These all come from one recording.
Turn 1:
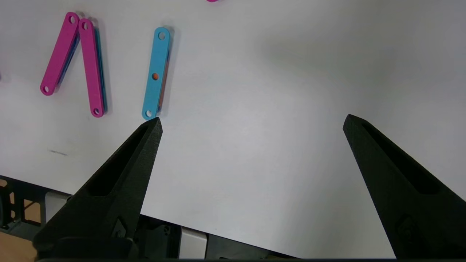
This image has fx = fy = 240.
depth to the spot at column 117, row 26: 12 in
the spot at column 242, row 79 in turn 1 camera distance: 12 in
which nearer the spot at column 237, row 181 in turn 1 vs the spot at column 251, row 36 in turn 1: The spot at column 251, row 36 in turn 1
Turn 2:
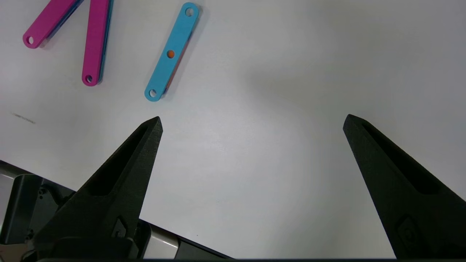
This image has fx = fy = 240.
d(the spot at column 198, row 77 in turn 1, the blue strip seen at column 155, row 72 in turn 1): 2 in
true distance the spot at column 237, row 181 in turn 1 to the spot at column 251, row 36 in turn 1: 7 in
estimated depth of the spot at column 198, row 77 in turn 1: 12 in
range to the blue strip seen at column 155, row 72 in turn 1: 12 in
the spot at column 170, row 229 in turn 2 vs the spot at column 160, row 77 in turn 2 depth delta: 2 in
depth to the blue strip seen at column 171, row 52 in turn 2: 11 in
